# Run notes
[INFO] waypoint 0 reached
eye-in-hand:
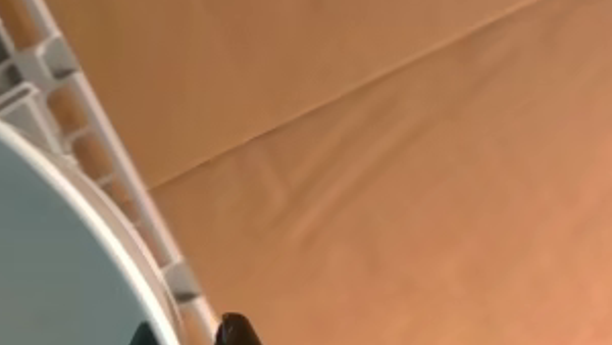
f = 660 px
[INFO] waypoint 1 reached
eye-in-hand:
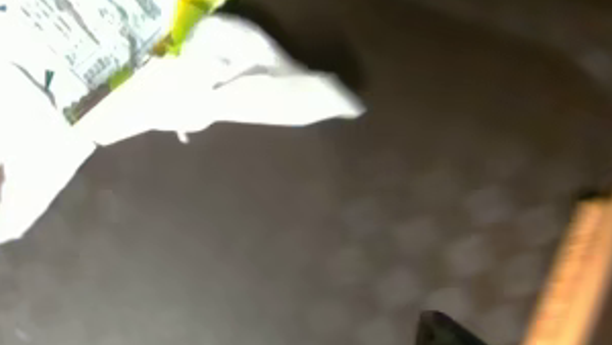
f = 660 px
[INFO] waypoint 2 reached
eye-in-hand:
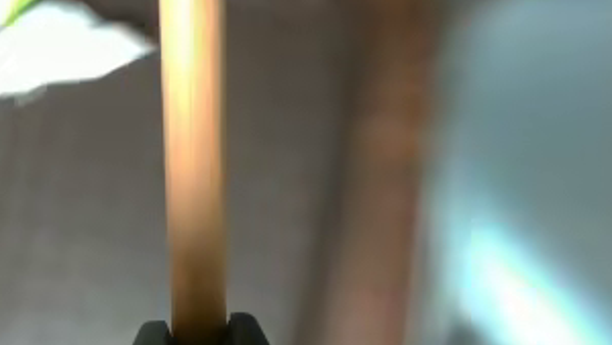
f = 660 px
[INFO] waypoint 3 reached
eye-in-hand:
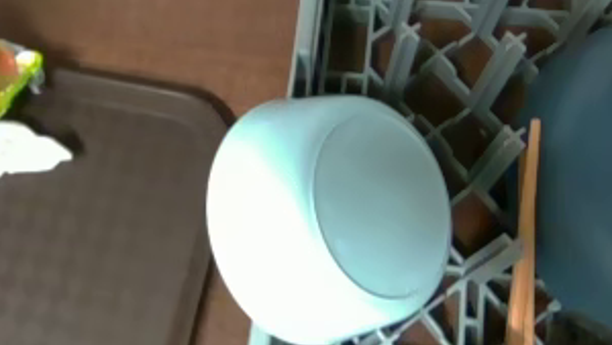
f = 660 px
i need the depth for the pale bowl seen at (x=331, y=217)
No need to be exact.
27 cm
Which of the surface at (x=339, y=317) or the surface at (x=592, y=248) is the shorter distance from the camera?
the surface at (x=339, y=317)
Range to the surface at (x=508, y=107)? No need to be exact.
43 cm
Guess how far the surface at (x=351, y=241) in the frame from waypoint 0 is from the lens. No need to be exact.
61 cm
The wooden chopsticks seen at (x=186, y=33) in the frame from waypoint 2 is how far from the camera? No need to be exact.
8 cm
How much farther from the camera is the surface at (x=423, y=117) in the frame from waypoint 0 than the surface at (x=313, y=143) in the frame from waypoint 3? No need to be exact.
30 cm
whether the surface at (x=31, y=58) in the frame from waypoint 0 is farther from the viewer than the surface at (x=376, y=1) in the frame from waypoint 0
nope
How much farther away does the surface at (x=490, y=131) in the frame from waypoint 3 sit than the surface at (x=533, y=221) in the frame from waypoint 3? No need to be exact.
10 cm
